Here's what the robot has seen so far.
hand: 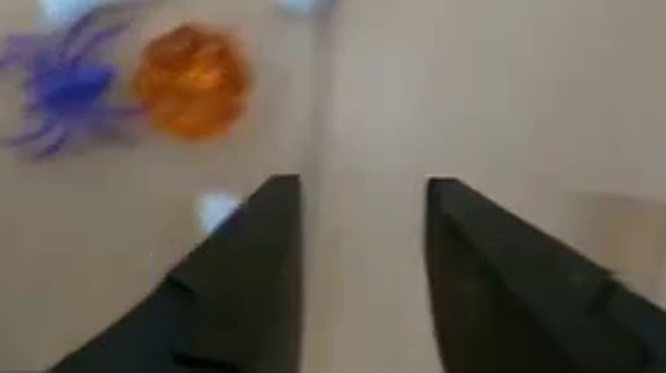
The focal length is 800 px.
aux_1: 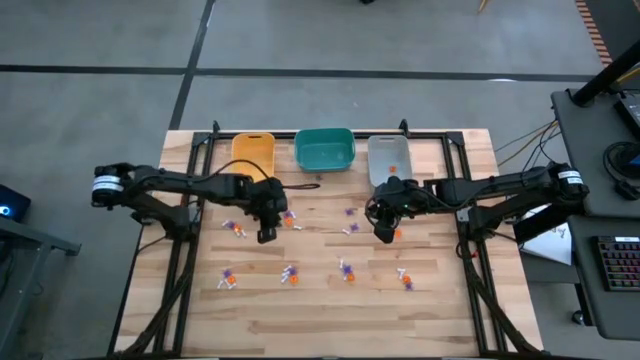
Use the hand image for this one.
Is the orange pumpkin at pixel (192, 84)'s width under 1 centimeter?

nope

